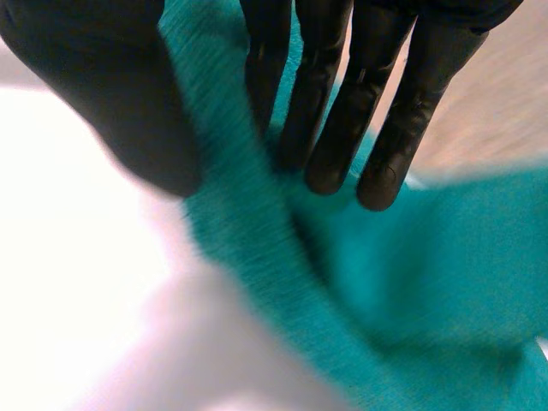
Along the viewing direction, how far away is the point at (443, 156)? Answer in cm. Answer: 52.0
